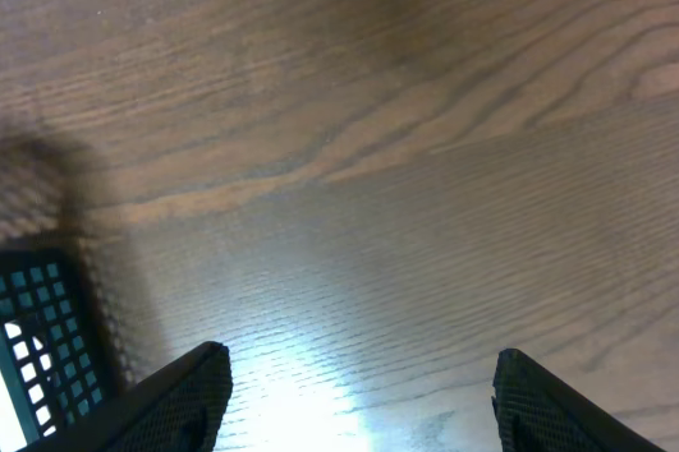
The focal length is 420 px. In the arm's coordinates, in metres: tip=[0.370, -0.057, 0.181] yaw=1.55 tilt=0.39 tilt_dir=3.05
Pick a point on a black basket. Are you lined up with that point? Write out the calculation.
Black basket: at (21, 285)
Going straight down, the gripper lands at: (352, 267)
Error right in the image ≈ -0.185 m
Error up in the image ≈ -0.004 m
Image right, in the arm's axes = (cos(yaw), sin(yaw)) = (cos(1.55), sin(1.55)) = (0.021, 1.000)
Image up, in the arm's axes = (-sin(yaw), cos(yaw)) = (-1.000, 0.021)
Move = error right * image right + error up * image up = -0.185 * (0.021, 1.000) + (-0.004) * (-1.000, 0.021) = (0.000, -0.185) m
Goal = tip + move = (0.370, -0.057) + (0.000, -0.185) = (0.370, -0.242) m
Length of the move = sqrt(0.000^2 + (-0.185)^2) = 0.185 m
Lined up (within 0.02 m)? 0.185 >= 0.02, so no
